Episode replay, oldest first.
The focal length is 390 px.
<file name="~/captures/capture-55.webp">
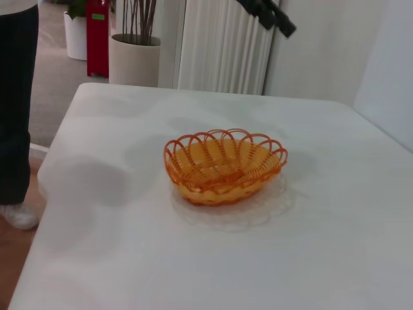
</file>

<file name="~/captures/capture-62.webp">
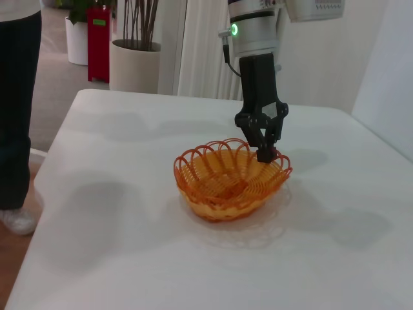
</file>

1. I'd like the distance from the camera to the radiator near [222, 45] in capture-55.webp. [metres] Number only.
1.6
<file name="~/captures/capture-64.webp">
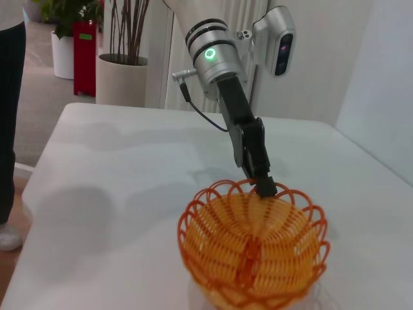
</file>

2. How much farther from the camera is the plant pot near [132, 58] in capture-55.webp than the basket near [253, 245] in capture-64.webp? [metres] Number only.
1.7
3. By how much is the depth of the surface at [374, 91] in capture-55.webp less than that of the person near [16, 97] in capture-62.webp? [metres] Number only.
0.4
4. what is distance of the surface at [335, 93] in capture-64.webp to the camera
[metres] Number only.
0.9
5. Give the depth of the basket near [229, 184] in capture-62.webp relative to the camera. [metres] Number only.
0.5
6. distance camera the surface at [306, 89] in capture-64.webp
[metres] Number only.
1.1
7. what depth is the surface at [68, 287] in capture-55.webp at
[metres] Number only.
0.3
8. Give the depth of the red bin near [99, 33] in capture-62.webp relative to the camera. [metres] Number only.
2.6
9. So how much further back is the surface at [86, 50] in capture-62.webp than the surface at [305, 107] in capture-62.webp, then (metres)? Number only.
1.9
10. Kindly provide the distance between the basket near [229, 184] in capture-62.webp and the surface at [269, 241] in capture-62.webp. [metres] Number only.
0.1
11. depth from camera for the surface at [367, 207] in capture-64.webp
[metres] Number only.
0.6
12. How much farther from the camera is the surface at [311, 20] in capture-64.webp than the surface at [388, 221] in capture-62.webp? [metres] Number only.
0.6
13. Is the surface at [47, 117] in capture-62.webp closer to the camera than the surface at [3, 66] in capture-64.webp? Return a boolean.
false
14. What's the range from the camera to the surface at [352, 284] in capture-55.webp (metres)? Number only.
0.4
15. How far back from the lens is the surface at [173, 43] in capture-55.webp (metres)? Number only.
2.1
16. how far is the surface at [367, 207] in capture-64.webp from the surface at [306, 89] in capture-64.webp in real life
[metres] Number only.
0.6
